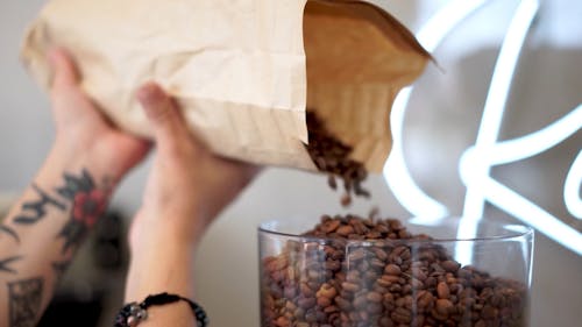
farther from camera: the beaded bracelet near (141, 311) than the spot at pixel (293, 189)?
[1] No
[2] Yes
1
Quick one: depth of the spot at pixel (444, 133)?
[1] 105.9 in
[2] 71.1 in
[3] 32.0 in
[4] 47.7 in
3
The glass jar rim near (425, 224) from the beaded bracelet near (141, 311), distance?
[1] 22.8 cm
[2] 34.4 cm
1
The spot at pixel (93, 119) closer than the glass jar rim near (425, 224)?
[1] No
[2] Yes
1
